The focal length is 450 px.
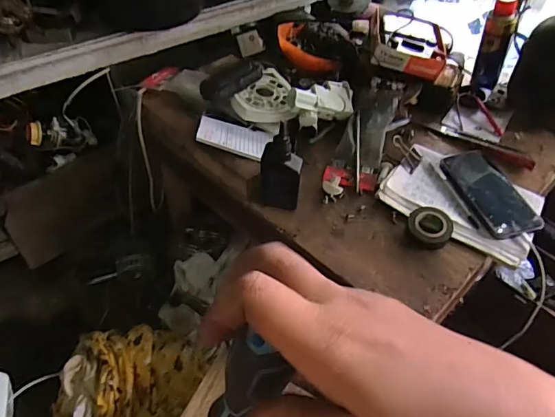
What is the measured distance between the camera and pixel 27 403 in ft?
2.50

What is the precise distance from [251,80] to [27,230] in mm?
478

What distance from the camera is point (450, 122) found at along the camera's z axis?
0.81 m

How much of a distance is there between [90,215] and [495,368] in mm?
848

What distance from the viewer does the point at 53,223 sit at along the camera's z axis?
0.83 metres

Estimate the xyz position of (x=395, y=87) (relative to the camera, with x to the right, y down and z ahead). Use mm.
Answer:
(223, -230, 845)

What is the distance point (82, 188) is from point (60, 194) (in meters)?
0.04

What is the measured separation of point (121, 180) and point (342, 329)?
30.24 inches

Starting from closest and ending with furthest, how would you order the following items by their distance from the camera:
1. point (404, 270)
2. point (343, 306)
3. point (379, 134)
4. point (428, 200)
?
point (343, 306)
point (404, 270)
point (428, 200)
point (379, 134)

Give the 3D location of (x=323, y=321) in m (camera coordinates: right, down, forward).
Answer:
(0.019, 0.046, 0.181)

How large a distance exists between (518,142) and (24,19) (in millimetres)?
855

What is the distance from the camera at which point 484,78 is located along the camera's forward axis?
2.894 ft

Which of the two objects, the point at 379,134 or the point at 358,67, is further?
the point at 358,67

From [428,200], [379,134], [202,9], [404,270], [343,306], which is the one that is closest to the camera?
[343,306]

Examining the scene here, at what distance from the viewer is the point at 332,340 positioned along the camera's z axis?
177 mm

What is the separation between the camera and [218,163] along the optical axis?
2.211 feet

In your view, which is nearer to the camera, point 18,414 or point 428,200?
point 428,200

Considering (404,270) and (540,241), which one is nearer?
(404,270)

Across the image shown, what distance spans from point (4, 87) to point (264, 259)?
2.369 feet

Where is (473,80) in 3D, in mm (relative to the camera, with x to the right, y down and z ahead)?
(392, -256, 892)

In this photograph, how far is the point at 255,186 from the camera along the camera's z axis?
0.65 meters

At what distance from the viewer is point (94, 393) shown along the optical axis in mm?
715

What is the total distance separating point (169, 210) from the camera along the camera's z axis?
100.9 centimetres
